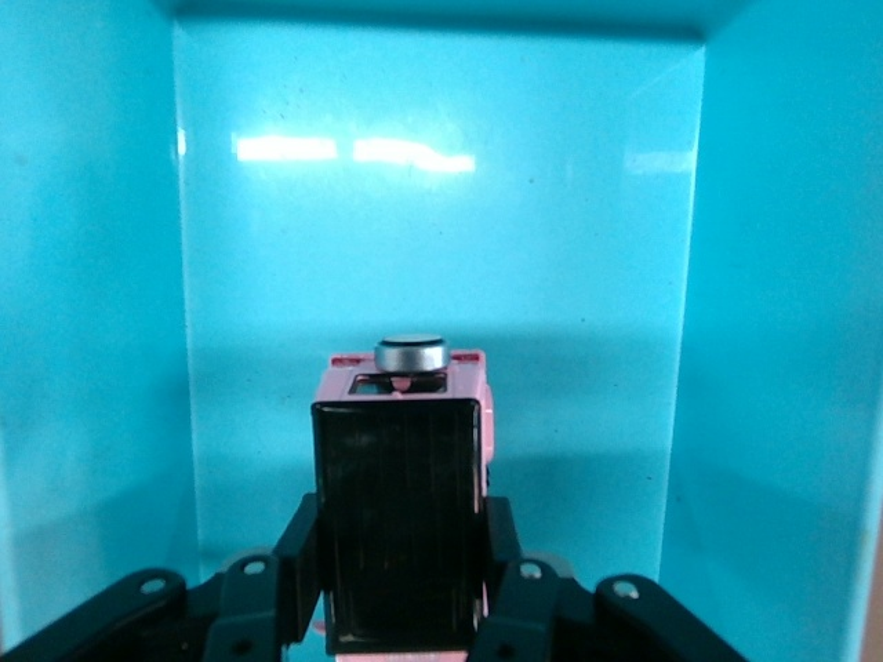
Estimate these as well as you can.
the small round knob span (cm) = 2
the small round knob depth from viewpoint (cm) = 15
